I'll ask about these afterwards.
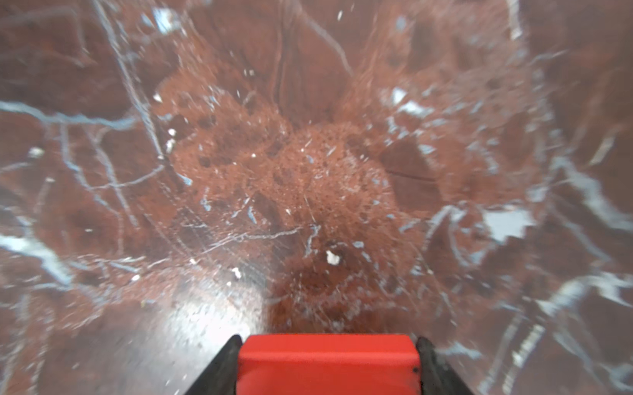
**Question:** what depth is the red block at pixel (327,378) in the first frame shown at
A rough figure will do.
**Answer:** Looks like 78 mm.

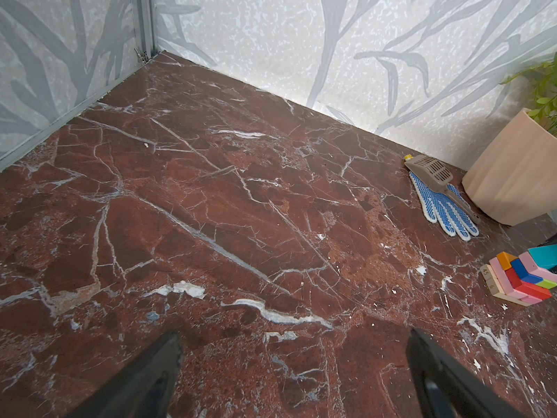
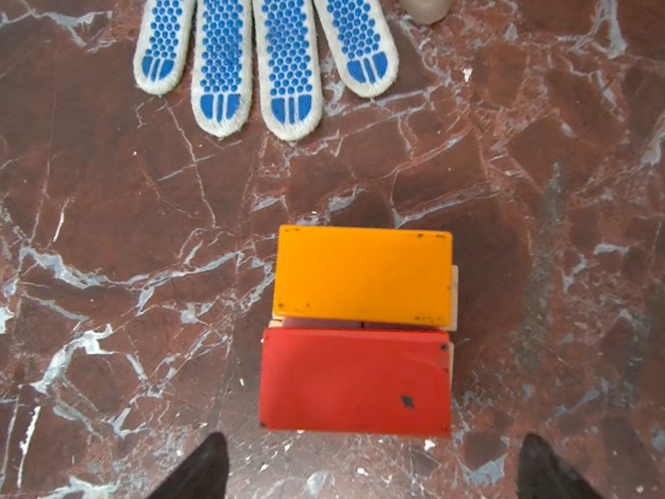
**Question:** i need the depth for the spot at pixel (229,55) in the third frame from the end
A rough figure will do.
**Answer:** It's roughly 118 mm from the lens.

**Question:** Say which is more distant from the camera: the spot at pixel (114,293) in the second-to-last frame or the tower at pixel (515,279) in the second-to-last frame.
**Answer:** The tower at pixel (515,279) in the second-to-last frame, it's more distant.

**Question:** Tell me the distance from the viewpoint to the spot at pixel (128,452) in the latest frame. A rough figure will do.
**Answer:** Its depth is about 167 mm.

